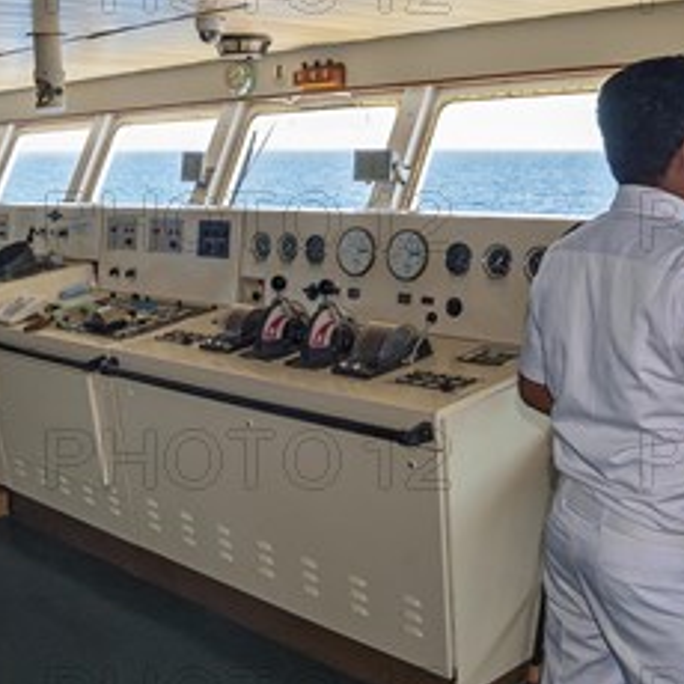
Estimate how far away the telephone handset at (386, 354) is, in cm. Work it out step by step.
Opposite edges: (333, 367), (426, 336)
True span ~ 27.9 cm
Span in the image = sqrt((426 - 333)**2 + (367 - 336)**2) = 98 px
Focal length ~ 980 px
Distance = focal length * true span / span in the image = 980 * 27.9 / 98 = 279.0 cm
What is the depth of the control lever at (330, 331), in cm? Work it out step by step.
Opposite edges: (326, 303), (326, 369)
True span ~ 19.3 cm
Span in the image = 369 - 303 = 66 px
Distance = focal length * true span / span in the image = 980 * 19.3 / 66 = 286.6 cm
